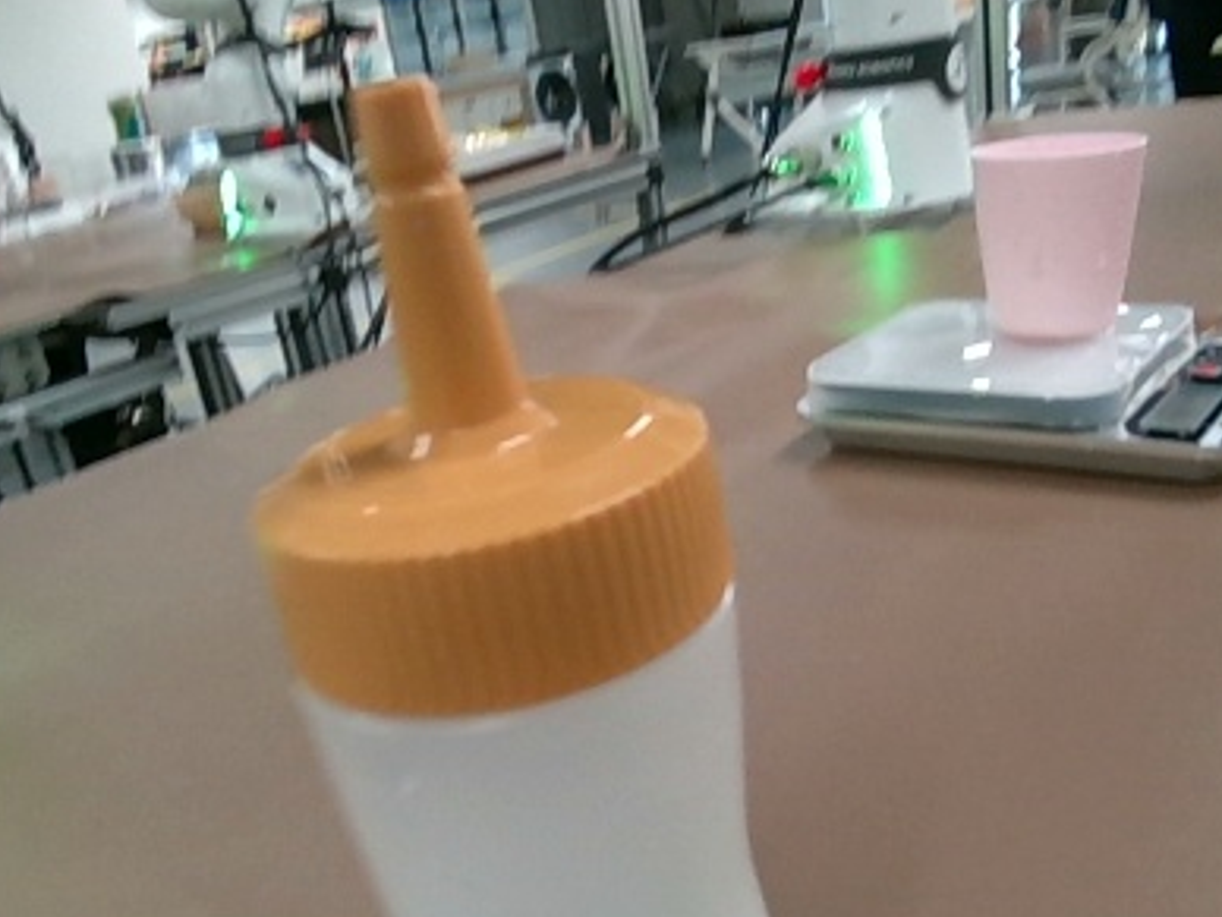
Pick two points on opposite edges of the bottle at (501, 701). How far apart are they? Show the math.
Actual size ~ 5.7 cm
Opposite edges: (313, 740), (739, 654)
Size in the image = sqrt((739 - 313)**2 + (740 - 654)**2) = 435 px
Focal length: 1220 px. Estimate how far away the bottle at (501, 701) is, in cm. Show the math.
Distance = focal length * actual size / size in the image = 1220 * 5.7 / 435 = 16.0 cm
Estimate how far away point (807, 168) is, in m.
1.108
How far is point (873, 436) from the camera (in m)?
0.557
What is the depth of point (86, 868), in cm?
35.4
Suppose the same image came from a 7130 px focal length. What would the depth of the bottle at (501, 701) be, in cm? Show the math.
Distance = focal length * actual size / size in the image = 7130 * 5.7 / 435 = 93.4 cm
